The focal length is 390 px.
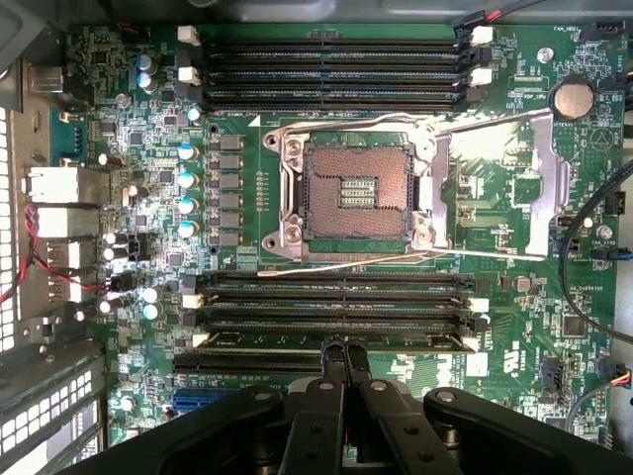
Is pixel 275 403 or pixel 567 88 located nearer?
pixel 275 403

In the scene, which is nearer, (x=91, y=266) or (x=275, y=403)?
(x=275, y=403)

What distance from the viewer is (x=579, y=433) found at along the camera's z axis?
21.6 centimetres

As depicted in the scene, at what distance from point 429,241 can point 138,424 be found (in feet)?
0.639

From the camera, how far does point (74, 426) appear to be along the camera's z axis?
0.197 metres

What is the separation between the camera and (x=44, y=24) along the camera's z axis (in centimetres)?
16.5

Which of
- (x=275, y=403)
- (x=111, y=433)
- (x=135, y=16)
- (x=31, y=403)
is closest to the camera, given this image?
(x=275, y=403)

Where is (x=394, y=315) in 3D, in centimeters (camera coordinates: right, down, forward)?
(4.3, 4.0, 21.3)

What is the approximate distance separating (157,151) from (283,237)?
0.084m

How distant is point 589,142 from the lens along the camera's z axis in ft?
0.680

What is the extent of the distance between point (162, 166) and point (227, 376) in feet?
0.403

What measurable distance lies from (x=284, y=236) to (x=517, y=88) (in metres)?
0.148

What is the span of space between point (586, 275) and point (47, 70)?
29.9 centimetres

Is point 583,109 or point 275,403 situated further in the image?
point 583,109

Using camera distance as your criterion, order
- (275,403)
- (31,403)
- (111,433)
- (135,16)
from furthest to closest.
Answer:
(111,433)
(135,16)
(31,403)
(275,403)

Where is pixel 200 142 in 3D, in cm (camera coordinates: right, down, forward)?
(-6.3, -5.4, 21.3)

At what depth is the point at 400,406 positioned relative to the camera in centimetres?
9.5

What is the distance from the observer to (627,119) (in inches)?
8.12

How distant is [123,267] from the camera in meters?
0.218

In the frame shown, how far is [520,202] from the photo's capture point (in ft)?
0.689

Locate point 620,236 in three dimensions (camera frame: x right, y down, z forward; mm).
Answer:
(165, -3, 208)

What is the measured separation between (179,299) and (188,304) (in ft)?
0.073

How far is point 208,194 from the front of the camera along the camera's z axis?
214mm
